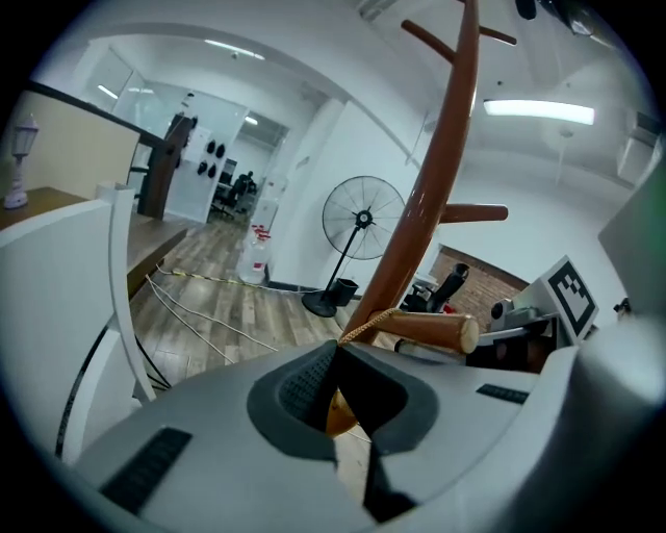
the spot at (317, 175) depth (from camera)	54 inches.
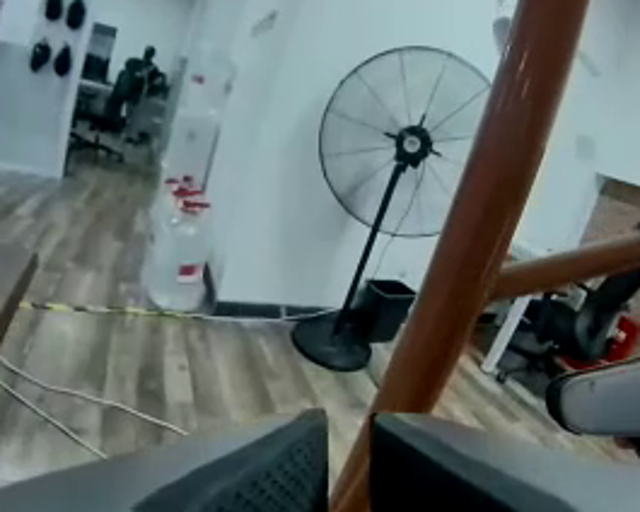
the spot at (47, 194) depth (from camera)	97 inches.
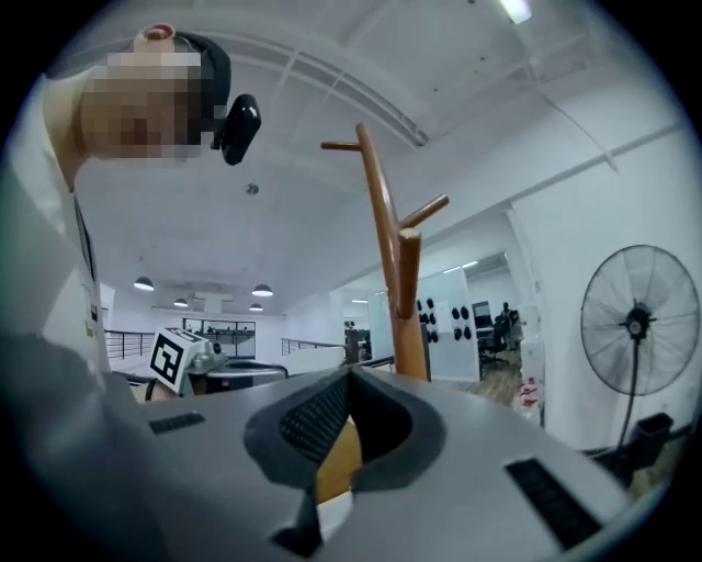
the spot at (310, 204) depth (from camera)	114 inches.
